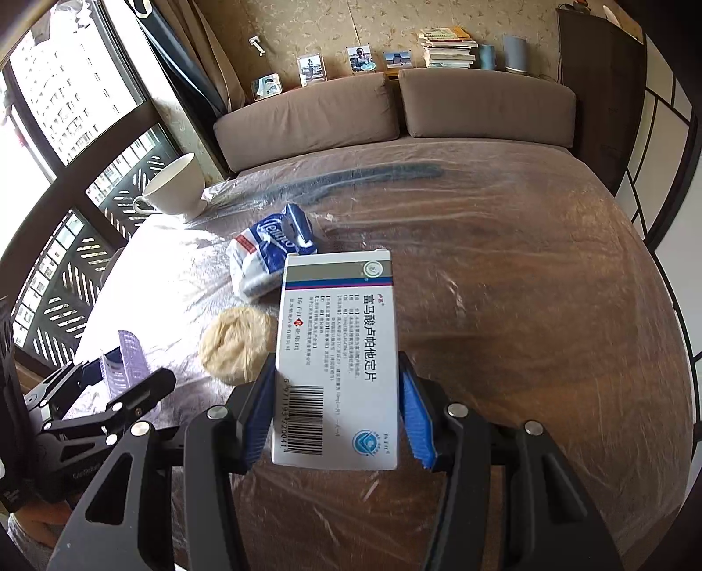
Q1. I'd like to know the width of the white medicine box at pixel (338, 360). No need to be exact.
A1. Around 49 millimeters

Q2. How much distance separates the camera from the white medicine box at pixel (338, 360)? No need to be exact.
A2. Around 104 millimeters

